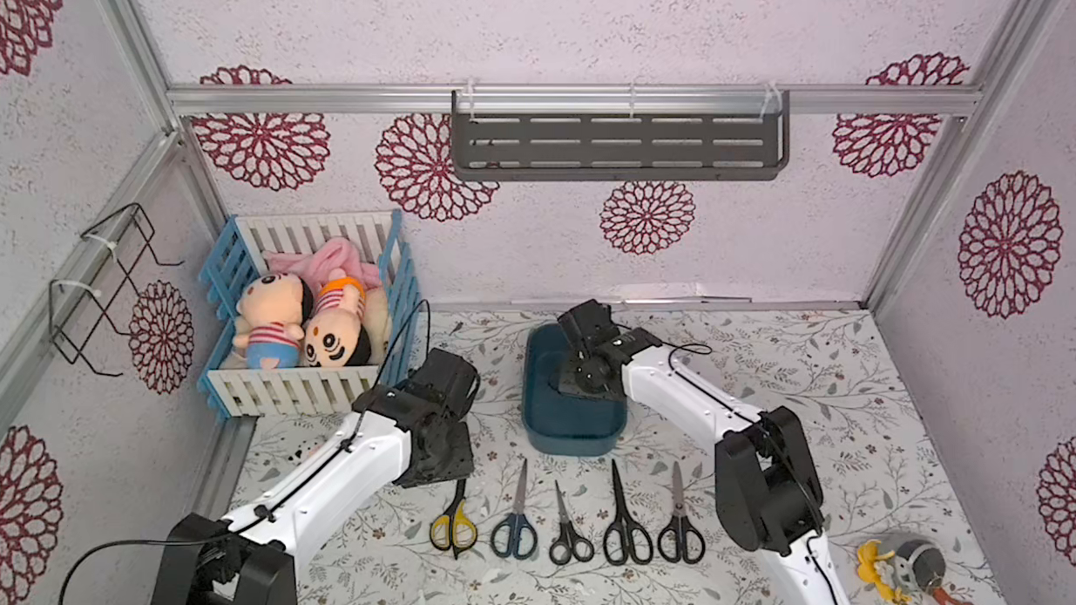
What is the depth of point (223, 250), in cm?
109.7
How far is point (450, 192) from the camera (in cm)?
110.9
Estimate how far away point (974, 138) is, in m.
0.978
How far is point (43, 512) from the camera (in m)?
0.745
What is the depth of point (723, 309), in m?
1.235
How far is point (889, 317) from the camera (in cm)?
125.1
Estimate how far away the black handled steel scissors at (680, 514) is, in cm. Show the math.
Real size: about 13.9 cm
Edge pixels: (680, 470), (680, 559)
Size in the image = 559 - 470 = 89 px
Focal length: about 650 px
Depth = focal length * real size / size in the image = 650 * 13.9 / 89 = 101.5 cm
